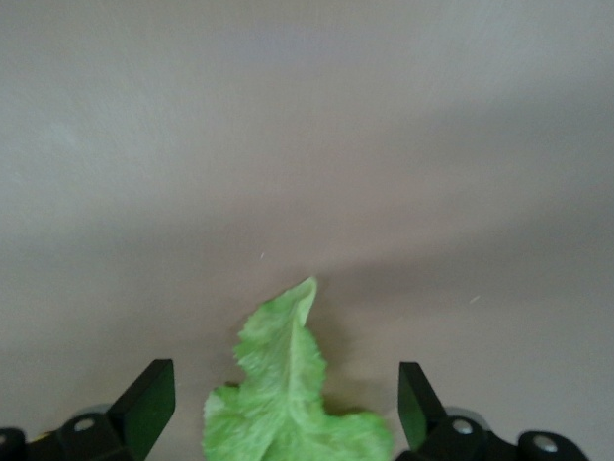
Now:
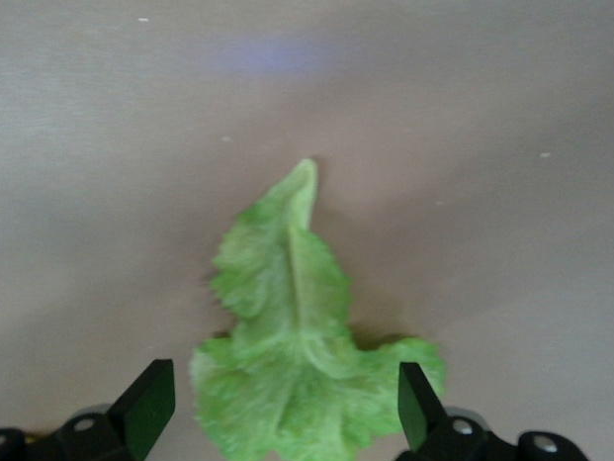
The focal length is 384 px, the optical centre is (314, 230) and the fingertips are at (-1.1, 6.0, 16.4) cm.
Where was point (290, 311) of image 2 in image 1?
[283, 377]
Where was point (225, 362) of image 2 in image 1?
[231, 405]
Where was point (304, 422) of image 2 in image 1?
out of view
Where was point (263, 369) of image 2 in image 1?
[257, 416]
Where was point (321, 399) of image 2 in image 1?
[295, 447]
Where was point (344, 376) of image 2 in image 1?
[314, 432]
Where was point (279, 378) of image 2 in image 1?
[267, 425]
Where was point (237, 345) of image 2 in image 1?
[242, 395]
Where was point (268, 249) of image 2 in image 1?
[276, 332]
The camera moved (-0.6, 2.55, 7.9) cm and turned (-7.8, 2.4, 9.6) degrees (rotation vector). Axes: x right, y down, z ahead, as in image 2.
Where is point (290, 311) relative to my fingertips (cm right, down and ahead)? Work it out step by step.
In image 1: (283, 377)
Lens distortion: small, but the point shifts too little to triangulate reliably
Depth by eye ≈ 16.4 cm
Right of the camera = (x − centre x) × depth ÷ focal length = (290 − 314) × 16.4 ÷ 384 = -1.0 cm
Down from the camera = (y − centre y) × depth ÷ focal length = (311 − 230) × 16.4 ÷ 384 = 3.5 cm
From the fingertips = (right, down, depth) − fingertips = (-1.0, 3.5, 16.4) − (-1.1, 6.0, 16.4) = (0.1, -2.5, 0.0) cm
If I closed now, would that point be between the fingertips? no
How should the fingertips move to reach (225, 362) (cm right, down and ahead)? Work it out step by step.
In image 1: (231, 405)
Lens distortion: small
Corrected for the turn = (231, 405) rotated by (7.8, -2.4, -9.6) degrees = (244, 358)
Disparity in x = 244 − 225 = 19 px
Pixels from centre = 244 − 314 = -70 px
Depth = (focal length × move right − pixels from centre × move ahead) ÷ disparity = (384 × (-0.6) − (-70) × 7.9) ÷ 19 = (-230.4 − (-553)) ÷ 19 = 322.6 ÷ 19 = 17.0 cm
Right of the camera = (x − centre x) × depth ÷ focal length = (225 − 314) × 17.0 ÷ 384 = -3.9 cm
Down from the camera = (y − centre y) × depth ÷ focal length = (362 − 230) × 17.0 ÷ 384 = 5.8 cm
From the fingertips = (right, down, depth) − fingertips = (-3.9, 5.8, 17.0) − (-1.1, 6.0, 16.4) = (-2.8, -0.2, 0.6) cm
If I closed now, would that point be between the fingertips? maybe
